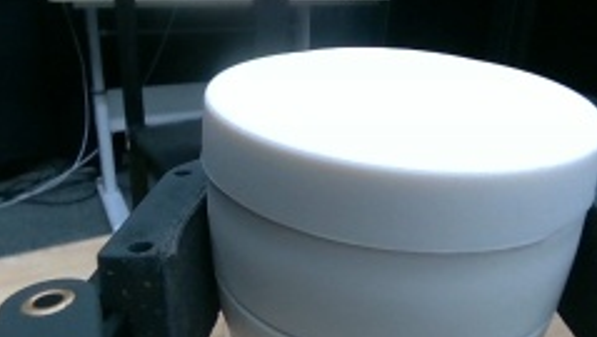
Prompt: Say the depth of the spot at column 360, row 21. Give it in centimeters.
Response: Around 203.5 centimeters.

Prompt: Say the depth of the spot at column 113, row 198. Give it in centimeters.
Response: Around 166.8 centimeters.

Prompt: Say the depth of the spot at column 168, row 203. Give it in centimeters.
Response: Around 8.2 centimeters.

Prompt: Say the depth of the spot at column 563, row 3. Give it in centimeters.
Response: Around 124.2 centimeters.

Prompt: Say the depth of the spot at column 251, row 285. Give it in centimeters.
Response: Around 7.0 centimeters.

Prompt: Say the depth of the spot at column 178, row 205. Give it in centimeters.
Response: Around 8.1 centimeters.

